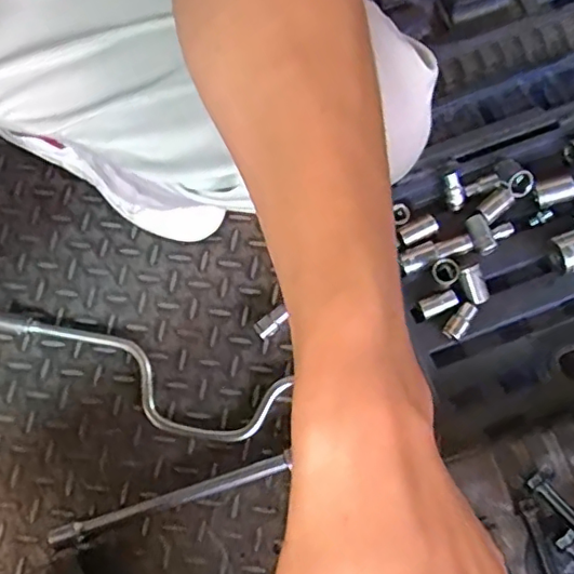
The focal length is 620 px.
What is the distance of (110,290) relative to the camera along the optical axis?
0.68 meters

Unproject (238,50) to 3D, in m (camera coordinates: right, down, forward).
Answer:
(-0.018, -0.089, 0.238)

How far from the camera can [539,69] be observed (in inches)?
26.31

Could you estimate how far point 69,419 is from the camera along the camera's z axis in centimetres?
64.5

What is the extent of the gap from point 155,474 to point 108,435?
2.47 inches

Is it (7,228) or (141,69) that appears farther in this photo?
(7,228)

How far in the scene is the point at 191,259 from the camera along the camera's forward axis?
27.11 inches

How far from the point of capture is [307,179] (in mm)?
217

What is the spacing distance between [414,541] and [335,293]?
8.0 cm

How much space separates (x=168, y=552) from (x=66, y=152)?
39.9cm

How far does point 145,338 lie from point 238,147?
0.44m

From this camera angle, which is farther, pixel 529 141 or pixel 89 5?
pixel 529 141

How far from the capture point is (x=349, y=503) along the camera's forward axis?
182 millimetres

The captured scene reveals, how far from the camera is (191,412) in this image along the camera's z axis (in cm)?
63.5

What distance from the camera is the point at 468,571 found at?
19.2cm

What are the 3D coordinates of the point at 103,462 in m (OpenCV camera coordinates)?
(-0.184, 0.176, 0.630)

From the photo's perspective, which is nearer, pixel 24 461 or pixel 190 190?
pixel 190 190

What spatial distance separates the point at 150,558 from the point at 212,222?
0.35 metres

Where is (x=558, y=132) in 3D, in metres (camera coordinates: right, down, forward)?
(0.289, -0.165, 0.648)

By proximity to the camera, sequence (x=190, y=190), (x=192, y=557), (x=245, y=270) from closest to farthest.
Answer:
(x=190, y=190) < (x=192, y=557) < (x=245, y=270)

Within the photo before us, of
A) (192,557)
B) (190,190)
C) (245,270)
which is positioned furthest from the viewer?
(245,270)

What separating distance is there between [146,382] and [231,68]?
17.96 inches

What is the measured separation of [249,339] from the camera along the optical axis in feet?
2.16
